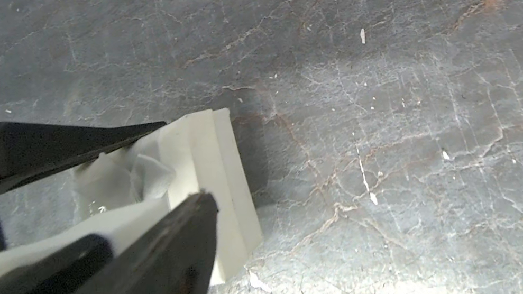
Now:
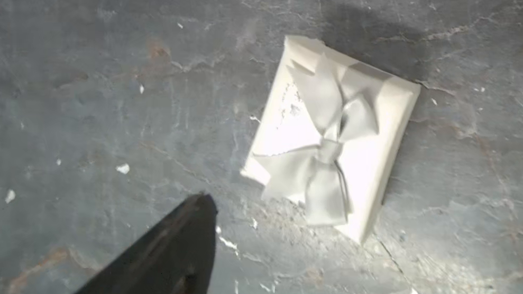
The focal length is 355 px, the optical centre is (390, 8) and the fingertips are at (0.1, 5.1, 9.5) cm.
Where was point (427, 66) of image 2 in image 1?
[230, 72]
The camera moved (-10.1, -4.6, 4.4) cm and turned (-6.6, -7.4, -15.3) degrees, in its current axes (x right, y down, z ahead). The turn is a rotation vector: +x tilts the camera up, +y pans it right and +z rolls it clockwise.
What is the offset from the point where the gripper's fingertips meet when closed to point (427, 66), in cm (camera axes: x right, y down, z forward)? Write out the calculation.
In image 1: (230, 72)
Lens distortion: small
Without the rotation = (230, 72) rotated by (6.6, 7.4, 15.3) degrees = (278, -7)
Shift in x = 278 − 427 = -149 px
Pixels from centre = 278 − 390 = -112 px
Depth = (focal length × move right − pixels from centre × move ahead) / shift = (355 × (-10.1) − (-112) × 4.4) / (-149) = (-3585.5 − (-492.8)) / (-149) = -3092.7 / (-149) = 20.8 cm
Right of the camera ≈ 2.2 cm
Down from the camera ≈ 3.2 cm
Offset = (right, down, depth) − fingertips = (2.2, 3.2, 20.8) − (0.1, 5.1, 9.5) = (2.1, -1.9, 11.3) cm
Between the fingers? no
